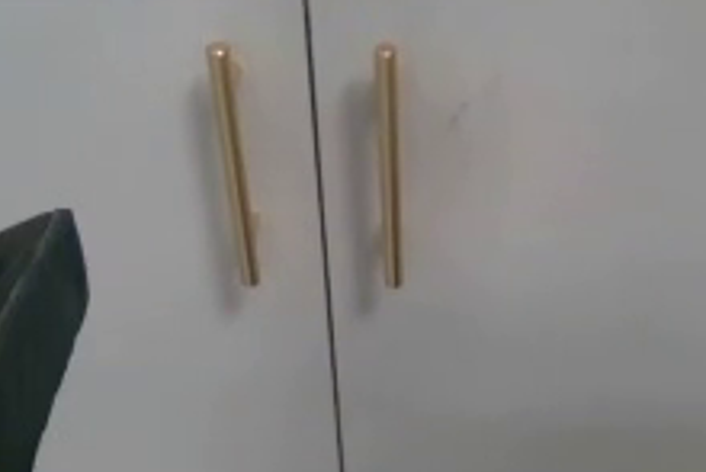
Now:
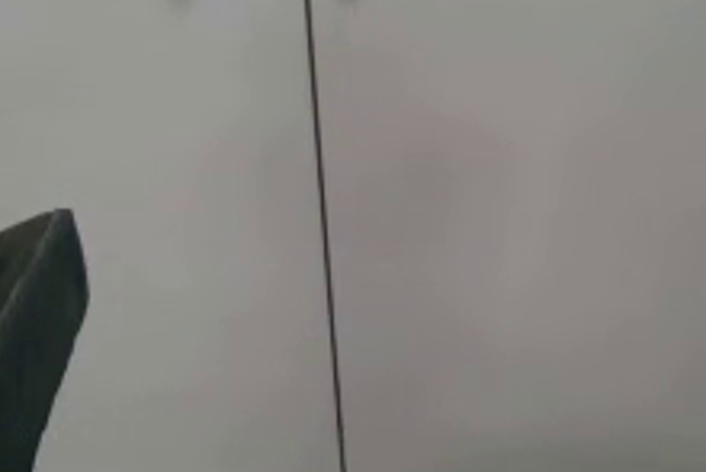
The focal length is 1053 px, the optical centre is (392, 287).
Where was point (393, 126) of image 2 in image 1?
[398, 396]
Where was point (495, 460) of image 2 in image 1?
out of view
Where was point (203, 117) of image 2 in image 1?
[243, 389]
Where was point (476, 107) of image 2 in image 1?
[466, 383]
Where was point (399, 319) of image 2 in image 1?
out of view
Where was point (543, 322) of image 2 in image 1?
out of view
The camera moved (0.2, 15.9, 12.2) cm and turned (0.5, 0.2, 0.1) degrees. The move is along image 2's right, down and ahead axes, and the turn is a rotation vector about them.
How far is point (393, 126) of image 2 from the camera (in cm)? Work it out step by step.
Same point in image 1: (398, 396)
Lens distortion: small
Corrected for the turn = (398, 396) rotated by (-0.5, -0.2, -0.1) degrees = (395, 405)
Shift in y = 405 - 126 = 279 px
Pixels from centre = 405 - 287 = 118 px
Depth = (focal length · move down - pixels from centre · move ahead) / shift = (1053 · 15.9 - 118 · 12.2) / 279 = (16742.7 - 1439.6) / 279 = 15303.1 / 279 = 54.8 cm
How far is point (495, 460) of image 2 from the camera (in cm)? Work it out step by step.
Same point in image 1: out of view, so can't triangulate
Depth ≈ 71.7 cm
